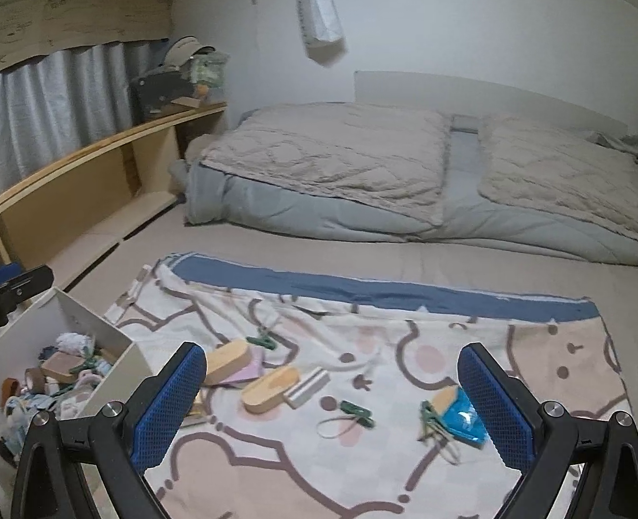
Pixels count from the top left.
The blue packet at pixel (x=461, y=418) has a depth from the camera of 29.9 centimetres.
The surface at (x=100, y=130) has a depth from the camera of 85.5 centimetres.
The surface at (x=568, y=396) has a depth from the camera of 29.2 centimetres.
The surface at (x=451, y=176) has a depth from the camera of 76.3 centimetres.
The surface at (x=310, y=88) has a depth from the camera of 102.1 centimetres.
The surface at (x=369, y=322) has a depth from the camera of 45.6 centimetres.
